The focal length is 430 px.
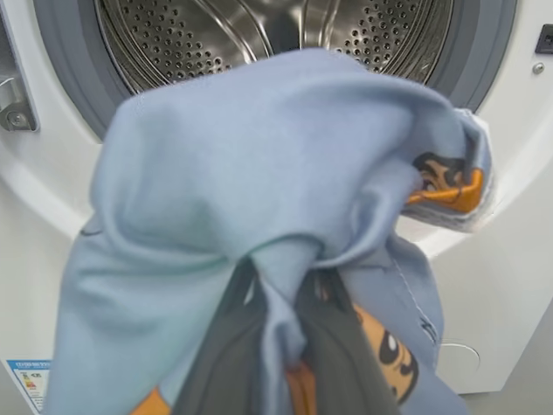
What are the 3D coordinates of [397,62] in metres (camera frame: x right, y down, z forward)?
(0.192, -0.231, 0.663)

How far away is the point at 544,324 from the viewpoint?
2.154ft

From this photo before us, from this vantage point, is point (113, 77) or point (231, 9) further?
point (231, 9)

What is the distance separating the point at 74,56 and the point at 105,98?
36 millimetres

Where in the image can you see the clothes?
[263,169]

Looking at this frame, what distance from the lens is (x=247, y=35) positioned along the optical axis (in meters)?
0.665

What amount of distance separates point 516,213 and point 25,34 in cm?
41.8

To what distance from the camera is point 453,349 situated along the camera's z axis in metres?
0.499

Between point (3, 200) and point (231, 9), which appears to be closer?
point (3, 200)

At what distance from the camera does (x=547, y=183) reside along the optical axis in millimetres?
364

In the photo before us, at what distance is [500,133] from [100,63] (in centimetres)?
32.6

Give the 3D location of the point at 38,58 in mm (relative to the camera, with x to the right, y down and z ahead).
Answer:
(-169, -105, 302)

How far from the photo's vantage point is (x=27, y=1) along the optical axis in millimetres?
277

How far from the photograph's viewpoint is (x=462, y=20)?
12.58 inches

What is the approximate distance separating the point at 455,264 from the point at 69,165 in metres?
0.356

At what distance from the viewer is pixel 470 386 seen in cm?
55.3

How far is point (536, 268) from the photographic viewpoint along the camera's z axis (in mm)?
428
